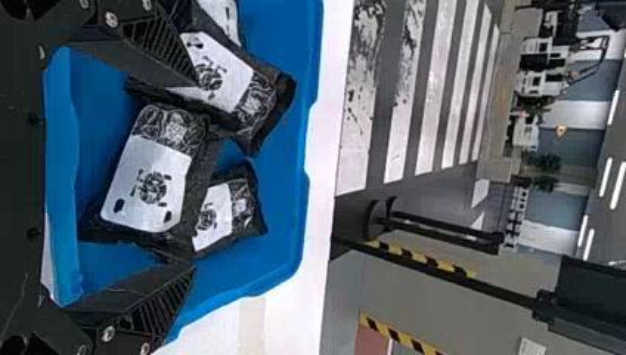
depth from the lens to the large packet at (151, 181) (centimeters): 24.1
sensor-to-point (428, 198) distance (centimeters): 374.5
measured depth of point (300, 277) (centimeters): 52.4
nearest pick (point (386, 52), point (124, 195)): point (124, 195)
